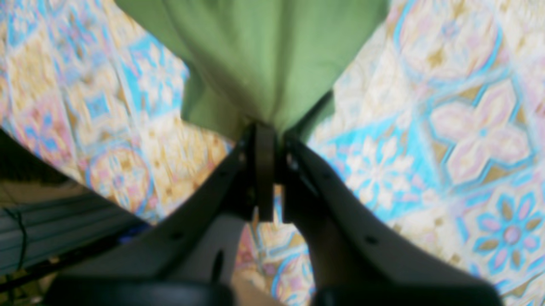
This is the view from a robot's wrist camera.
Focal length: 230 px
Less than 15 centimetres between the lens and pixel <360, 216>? yes
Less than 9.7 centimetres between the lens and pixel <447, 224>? no
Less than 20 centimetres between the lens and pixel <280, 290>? no
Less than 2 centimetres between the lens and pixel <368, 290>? no
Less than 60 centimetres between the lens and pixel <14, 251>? yes
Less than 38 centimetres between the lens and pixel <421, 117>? yes
